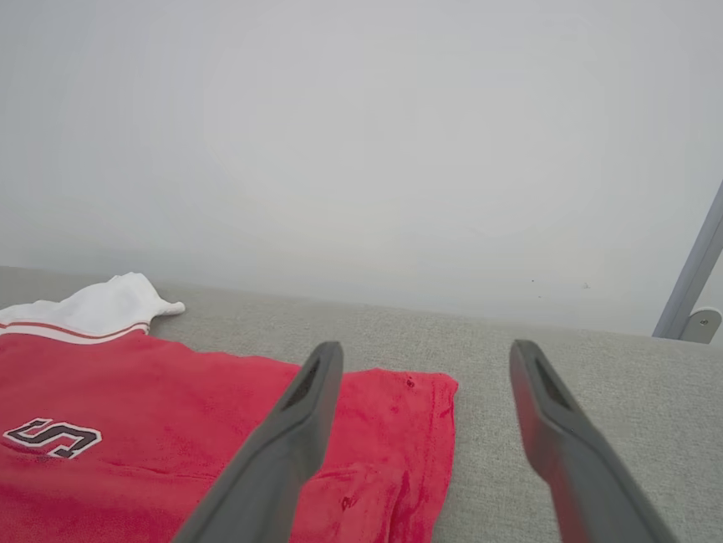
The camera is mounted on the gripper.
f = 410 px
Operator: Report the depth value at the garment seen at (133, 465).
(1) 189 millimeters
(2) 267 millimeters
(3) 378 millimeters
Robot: 2
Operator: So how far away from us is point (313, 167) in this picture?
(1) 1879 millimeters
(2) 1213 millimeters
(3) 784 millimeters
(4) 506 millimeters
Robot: 4
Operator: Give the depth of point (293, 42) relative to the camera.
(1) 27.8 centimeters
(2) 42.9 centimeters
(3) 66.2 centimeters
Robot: 2
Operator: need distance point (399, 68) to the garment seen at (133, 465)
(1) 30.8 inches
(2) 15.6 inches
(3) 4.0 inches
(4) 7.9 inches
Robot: 2
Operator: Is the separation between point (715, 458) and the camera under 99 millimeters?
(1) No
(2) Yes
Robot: 1
